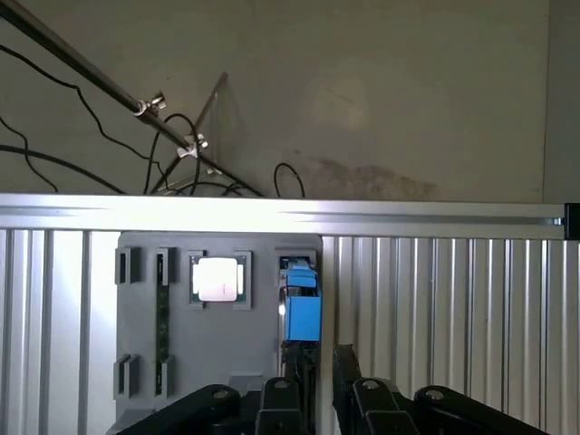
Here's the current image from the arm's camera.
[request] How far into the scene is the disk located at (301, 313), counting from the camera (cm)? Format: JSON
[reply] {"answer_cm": 21.1}
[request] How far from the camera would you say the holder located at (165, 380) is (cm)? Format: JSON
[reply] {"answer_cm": 33.9}
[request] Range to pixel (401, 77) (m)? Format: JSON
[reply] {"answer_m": 1.244}
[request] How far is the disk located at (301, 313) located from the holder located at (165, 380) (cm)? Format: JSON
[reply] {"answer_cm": 20.4}
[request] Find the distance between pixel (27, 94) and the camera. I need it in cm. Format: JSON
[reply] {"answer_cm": 122.2}
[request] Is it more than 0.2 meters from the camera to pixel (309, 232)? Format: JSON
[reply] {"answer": true}
